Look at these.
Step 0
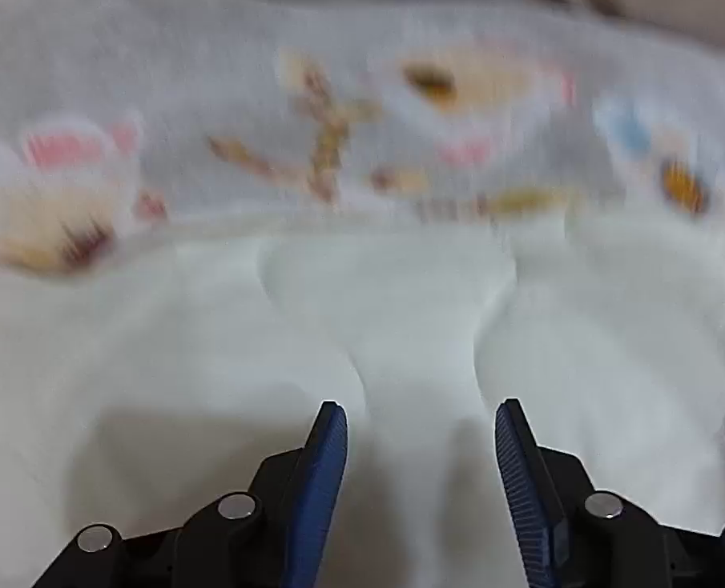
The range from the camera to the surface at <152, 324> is 23.3 cm.
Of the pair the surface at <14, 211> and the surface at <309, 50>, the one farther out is the surface at <309, 50>.
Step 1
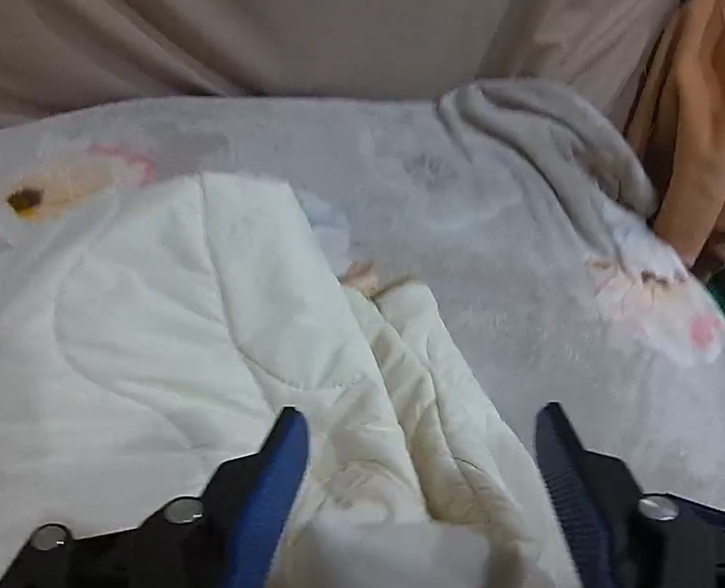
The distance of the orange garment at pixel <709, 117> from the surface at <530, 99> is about 30.2 cm.
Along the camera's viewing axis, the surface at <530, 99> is 62.6 cm out.
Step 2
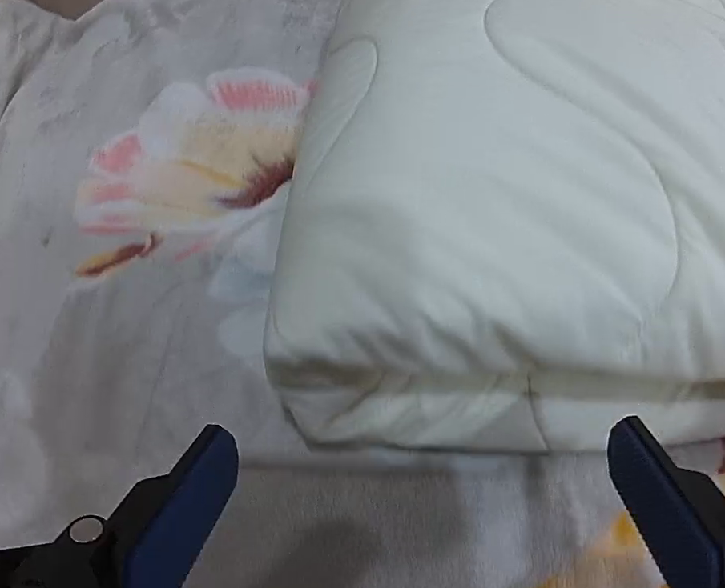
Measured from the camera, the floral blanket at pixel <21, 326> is 22.3 cm away.
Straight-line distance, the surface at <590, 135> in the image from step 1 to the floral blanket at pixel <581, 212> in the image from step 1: 14.0 cm.
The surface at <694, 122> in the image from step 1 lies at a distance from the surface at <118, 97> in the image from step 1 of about 80.5 cm.
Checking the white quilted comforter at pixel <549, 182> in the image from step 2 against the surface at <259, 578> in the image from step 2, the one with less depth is the white quilted comforter at pixel <549, 182> in the image from step 2.
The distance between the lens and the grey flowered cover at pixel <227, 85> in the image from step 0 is 35.2 cm.
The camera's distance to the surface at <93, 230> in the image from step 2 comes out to 27.5 cm.
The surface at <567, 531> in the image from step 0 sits 7.0 cm from the camera.
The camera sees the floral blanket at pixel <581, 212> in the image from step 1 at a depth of 60.0 cm.
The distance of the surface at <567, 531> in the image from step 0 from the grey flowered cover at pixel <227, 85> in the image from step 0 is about 37.5 cm.
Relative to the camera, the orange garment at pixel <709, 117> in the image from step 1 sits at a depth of 58.9 cm.
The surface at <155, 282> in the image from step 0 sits 25.1 cm from the camera.
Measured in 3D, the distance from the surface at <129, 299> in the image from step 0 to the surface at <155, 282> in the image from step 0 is 1.8 cm.
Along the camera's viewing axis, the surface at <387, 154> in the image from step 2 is 12.7 cm out.
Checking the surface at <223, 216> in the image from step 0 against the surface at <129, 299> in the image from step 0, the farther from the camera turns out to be the surface at <223, 216> in the image from step 0.
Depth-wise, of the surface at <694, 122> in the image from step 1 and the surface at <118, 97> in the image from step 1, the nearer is the surface at <118, 97> in the image from step 1.
